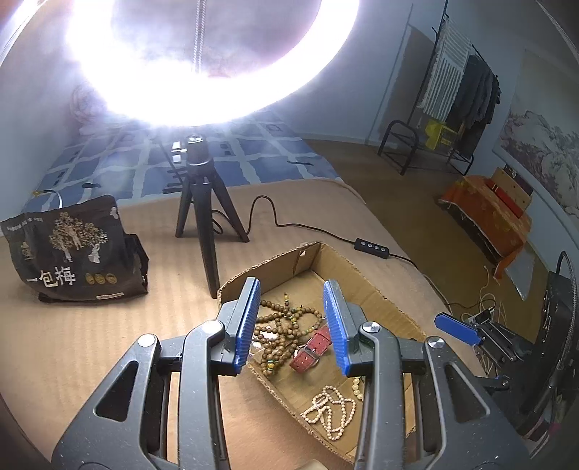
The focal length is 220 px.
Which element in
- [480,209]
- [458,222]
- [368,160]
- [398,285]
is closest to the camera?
[398,285]

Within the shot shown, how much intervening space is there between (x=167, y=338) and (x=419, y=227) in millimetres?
1290

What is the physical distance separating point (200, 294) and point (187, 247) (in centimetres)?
9.2

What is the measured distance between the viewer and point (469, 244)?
1.142m

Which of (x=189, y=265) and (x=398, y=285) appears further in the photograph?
(x=398, y=285)

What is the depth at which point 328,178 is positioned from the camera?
0.584 m

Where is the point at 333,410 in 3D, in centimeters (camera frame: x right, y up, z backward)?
(5.0, -21.0, -19.0)

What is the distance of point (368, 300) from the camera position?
10.93 inches

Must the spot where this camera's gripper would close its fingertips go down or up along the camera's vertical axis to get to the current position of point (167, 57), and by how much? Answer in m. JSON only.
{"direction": "up", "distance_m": 0.183}

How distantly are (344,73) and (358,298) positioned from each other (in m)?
1.731

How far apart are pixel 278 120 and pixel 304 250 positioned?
83.3cm

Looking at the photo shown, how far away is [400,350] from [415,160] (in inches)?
92.24

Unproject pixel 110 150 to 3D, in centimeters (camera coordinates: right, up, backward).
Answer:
(-59.5, 25.9, -52.7)

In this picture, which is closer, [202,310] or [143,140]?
[202,310]

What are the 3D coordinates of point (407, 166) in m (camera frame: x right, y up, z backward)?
(0.934, 0.492, -1.557)

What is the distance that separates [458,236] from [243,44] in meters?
1.566

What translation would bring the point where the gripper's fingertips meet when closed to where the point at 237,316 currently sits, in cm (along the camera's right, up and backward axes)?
(-2.2, -0.2, 4.4)

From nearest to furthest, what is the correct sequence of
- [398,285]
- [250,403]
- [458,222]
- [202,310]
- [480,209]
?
1. [250,403]
2. [202,310]
3. [398,285]
4. [480,209]
5. [458,222]

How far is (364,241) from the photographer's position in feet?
1.342

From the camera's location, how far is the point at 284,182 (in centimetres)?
52.0

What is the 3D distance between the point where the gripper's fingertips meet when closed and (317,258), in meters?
0.201

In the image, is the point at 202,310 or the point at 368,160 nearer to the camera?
the point at 202,310

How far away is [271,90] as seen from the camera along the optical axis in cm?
17.0

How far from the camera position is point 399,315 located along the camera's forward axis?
24.7 cm

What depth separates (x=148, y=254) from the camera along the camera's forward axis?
30.4 cm

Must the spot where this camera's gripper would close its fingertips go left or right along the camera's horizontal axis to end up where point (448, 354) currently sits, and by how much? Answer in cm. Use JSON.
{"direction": "right", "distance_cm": 5.8}

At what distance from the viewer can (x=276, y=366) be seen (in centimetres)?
22.3
